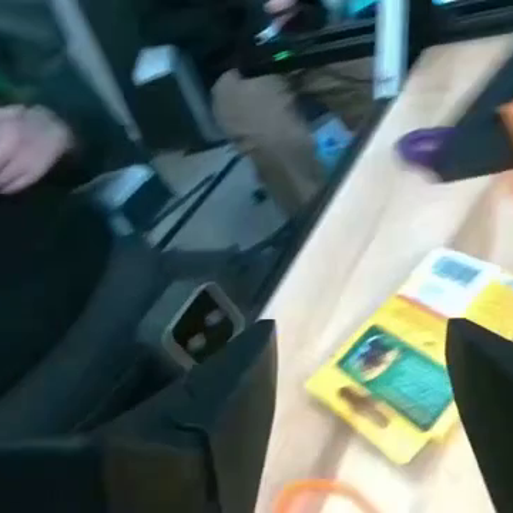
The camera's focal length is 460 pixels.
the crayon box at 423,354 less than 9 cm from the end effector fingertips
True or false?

false

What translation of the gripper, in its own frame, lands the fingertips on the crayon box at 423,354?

right 3.9 cm, down 7.5 cm and forward 10.7 cm

